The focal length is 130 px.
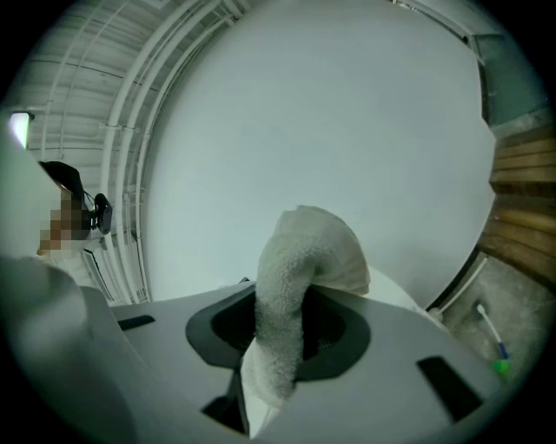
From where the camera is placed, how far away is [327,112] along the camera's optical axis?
14.07 inches

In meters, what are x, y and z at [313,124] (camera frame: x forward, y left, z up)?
(0.374, -0.116, 0.317)

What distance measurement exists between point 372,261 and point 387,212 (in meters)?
0.154

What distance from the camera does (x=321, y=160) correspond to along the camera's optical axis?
14.73 inches

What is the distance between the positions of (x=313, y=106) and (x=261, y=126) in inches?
7.87

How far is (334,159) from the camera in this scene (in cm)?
36.2

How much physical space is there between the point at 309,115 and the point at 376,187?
324mm

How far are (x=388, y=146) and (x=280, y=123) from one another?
372 millimetres

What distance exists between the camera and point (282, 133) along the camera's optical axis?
407mm

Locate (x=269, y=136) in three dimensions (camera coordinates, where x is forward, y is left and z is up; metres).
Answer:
(0.422, 0.031, 0.296)

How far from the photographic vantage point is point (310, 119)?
375mm

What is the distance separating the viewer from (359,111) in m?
0.324

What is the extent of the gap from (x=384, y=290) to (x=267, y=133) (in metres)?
0.620

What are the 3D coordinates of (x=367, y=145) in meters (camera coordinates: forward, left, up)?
(0.329, -0.275, 0.230)

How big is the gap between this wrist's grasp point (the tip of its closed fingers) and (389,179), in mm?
435

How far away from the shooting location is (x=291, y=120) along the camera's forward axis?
0.395 m

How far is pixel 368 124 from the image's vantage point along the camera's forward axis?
32.0 centimetres

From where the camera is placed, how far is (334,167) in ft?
1.197

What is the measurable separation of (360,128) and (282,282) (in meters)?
0.492

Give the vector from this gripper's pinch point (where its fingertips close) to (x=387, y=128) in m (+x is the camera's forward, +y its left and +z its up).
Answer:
(0.195, -0.360, 0.348)
